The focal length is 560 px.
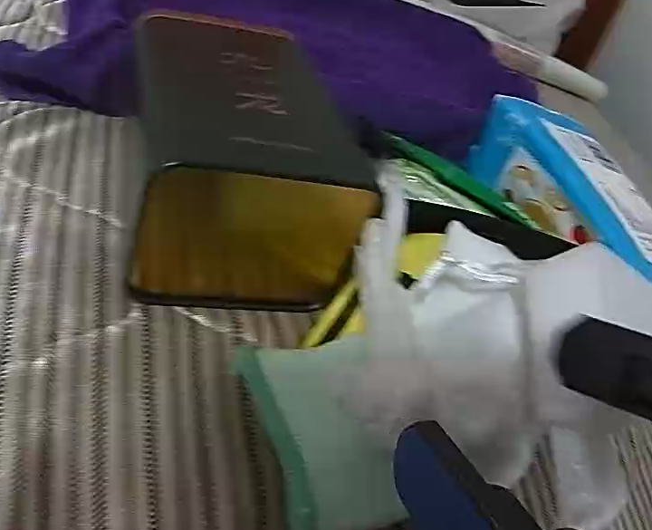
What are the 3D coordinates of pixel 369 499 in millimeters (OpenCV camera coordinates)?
(15, 64, 146)

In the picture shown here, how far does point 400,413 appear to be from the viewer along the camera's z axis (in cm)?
15.6

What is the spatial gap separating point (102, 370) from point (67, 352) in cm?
1.3

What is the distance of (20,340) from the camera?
158 mm

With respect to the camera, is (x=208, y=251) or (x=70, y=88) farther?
(x=70, y=88)

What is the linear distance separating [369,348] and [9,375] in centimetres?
11.1

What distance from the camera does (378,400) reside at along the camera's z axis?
6.20 inches

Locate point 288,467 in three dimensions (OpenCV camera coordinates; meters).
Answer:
(-0.008, 0.056, 0.148)

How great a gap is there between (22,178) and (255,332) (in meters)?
0.119

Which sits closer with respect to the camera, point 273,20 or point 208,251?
point 208,251

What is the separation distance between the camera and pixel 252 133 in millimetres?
173

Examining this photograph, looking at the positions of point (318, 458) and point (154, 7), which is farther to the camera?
point (154, 7)

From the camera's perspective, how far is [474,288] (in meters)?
0.190

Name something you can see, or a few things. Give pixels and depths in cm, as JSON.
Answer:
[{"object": "pale green sponge", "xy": [319, 453], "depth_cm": 14.9}]

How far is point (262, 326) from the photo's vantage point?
203 mm

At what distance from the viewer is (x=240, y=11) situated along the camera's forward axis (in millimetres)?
402

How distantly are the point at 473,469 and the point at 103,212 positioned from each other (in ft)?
0.577

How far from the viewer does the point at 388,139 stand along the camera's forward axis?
0.277 m
